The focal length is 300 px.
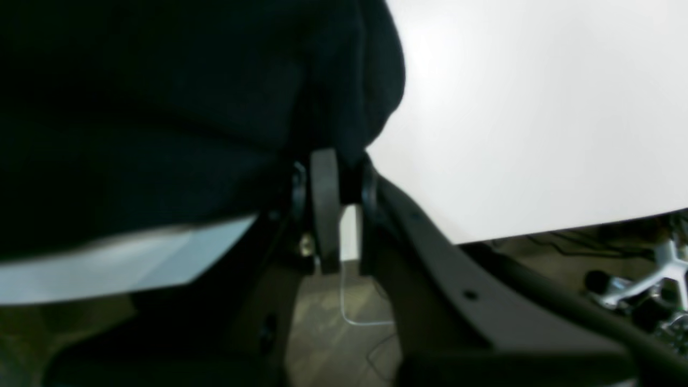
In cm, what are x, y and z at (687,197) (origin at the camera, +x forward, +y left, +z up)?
(18.1, -21.5, -0.2)

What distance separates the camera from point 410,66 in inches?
4.55

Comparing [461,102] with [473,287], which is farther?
[461,102]

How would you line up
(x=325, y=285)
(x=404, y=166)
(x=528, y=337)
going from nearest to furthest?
1. (x=528, y=337)
2. (x=404, y=166)
3. (x=325, y=285)

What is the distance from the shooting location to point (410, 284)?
72 mm

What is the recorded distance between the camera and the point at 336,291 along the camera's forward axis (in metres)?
0.981

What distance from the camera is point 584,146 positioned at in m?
0.149

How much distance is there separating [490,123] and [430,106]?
31 mm

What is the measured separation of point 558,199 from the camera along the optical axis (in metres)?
0.152

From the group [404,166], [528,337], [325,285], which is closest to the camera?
[528,337]

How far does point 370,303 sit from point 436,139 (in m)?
0.989

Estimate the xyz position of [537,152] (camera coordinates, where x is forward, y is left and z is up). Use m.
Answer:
(0.142, -0.093, 0.020)

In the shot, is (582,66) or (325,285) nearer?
(582,66)

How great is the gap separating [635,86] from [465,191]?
0.108 m

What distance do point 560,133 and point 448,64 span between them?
0.232 feet

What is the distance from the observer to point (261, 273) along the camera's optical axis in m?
0.064

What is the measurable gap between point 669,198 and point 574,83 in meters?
0.112

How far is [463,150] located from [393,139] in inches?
1.42

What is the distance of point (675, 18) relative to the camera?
14.6 centimetres

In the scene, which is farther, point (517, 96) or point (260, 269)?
point (517, 96)

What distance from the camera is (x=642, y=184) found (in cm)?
16.7

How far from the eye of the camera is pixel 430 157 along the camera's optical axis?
12.7cm

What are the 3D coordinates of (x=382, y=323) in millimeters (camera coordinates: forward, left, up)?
(1058, -134, -467)
